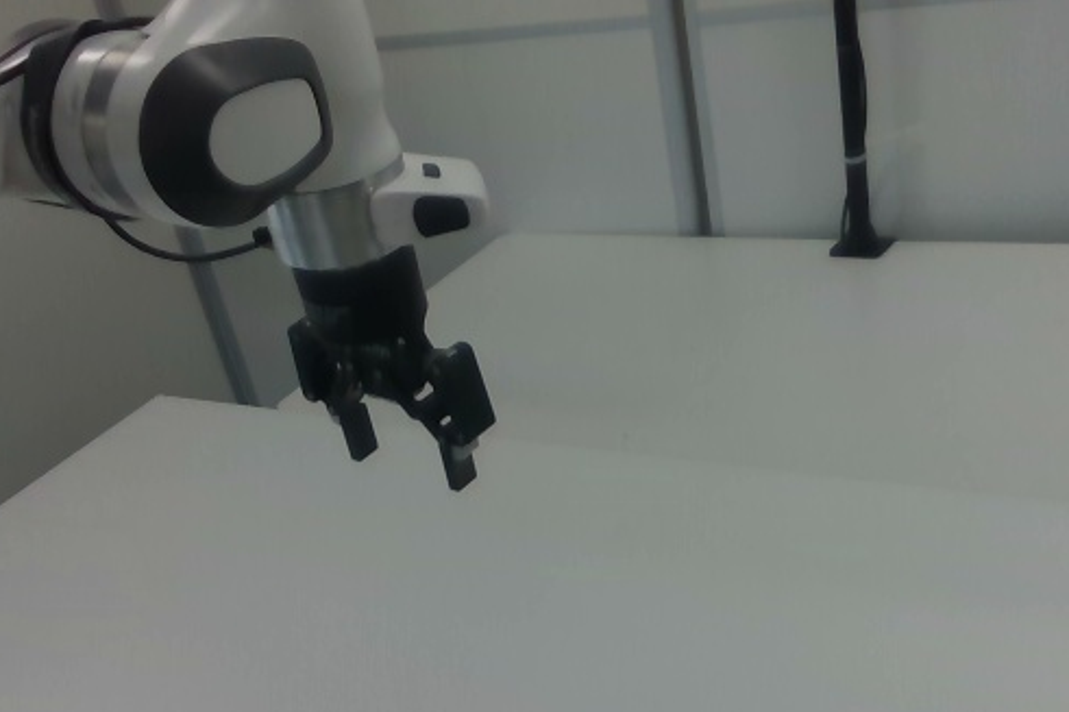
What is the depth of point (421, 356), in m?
0.820
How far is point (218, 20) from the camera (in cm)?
66.3
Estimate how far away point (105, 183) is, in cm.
67.7
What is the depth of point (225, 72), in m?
0.650
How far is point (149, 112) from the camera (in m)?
0.639
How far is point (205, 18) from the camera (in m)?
0.662
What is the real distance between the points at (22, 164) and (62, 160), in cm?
3.2
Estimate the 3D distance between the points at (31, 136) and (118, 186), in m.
0.065
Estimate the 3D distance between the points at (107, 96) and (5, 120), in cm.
7.7
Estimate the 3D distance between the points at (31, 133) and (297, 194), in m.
0.139
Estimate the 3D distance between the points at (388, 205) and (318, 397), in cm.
18.6
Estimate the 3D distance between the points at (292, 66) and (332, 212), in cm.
9.2
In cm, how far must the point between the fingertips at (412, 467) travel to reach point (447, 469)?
5.1
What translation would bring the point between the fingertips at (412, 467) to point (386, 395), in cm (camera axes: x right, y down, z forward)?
-1.0, -4.5, -4.9
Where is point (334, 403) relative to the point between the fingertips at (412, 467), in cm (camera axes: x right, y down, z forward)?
-5.2, -4.2, -1.0
